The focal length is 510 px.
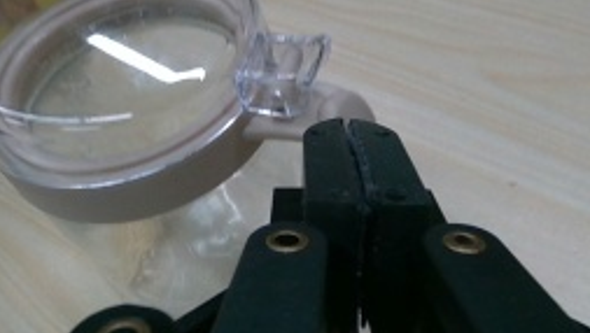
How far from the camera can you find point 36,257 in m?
0.213

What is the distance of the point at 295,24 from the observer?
0.281 meters

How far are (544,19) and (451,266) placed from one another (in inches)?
9.61

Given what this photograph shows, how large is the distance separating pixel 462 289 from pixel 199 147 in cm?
6.3

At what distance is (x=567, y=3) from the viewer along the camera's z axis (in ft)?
0.878

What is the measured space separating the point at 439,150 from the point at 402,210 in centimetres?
15.4

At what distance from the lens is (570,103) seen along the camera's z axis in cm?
22.9

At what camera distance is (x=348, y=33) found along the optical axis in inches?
10.67

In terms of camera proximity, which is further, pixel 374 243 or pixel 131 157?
pixel 131 157

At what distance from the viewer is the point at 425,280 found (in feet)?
0.236

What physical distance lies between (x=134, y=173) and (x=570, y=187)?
0.561ft

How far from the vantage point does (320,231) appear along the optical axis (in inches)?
3.08

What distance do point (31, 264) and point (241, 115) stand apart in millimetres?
150

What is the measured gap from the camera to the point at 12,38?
132 mm

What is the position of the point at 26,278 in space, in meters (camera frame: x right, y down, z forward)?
(-0.107, 0.045, 0.208)

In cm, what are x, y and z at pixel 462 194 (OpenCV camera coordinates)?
(6.9, 1.1, 20.8)

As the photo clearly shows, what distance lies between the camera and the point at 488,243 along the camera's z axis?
71 mm

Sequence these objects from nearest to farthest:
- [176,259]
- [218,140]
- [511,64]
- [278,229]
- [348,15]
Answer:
[278,229] → [218,140] → [176,259] → [511,64] → [348,15]

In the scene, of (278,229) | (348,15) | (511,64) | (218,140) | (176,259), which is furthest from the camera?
(348,15)

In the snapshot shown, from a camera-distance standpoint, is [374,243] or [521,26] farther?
[521,26]

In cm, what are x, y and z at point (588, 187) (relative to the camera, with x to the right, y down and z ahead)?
(11.9, 0.8, 20.4)

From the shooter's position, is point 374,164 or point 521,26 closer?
point 374,164

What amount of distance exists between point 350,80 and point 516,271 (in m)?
0.194
